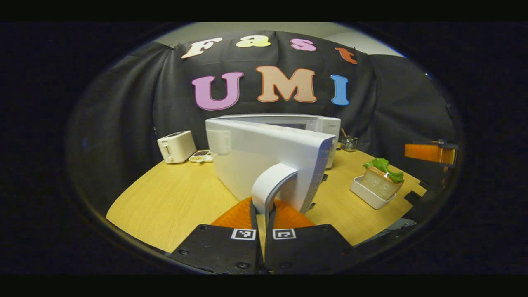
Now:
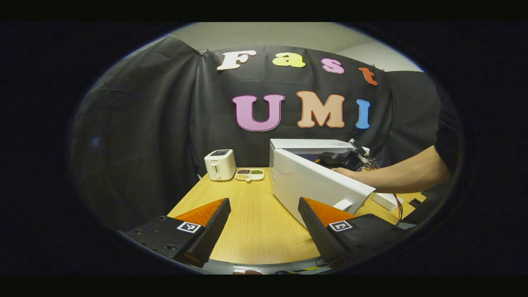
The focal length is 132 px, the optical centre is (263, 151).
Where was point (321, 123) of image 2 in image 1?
[286, 98]
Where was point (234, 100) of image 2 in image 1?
[193, 82]
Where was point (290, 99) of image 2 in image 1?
[250, 75]
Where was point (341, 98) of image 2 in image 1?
[311, 72]
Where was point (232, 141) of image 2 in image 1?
[192, 123]
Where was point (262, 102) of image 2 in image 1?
[221, 81]
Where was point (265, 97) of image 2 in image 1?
[222, 76]
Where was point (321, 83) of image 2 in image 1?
[287, 59]
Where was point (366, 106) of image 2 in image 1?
[344, 82]
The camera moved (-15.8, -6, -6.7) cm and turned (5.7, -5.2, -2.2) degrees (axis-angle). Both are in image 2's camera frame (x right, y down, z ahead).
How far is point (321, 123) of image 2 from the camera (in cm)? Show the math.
Same point in image 1: (286, 98)
Lens distortion: too large to triangulate
Estimated depth ≈ 76.6 cm
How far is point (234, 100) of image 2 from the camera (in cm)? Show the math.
Same point in image 1: (193, 82)
Lens distortion: too large to triangulate
Estimated depth ≈ 72.2 cm
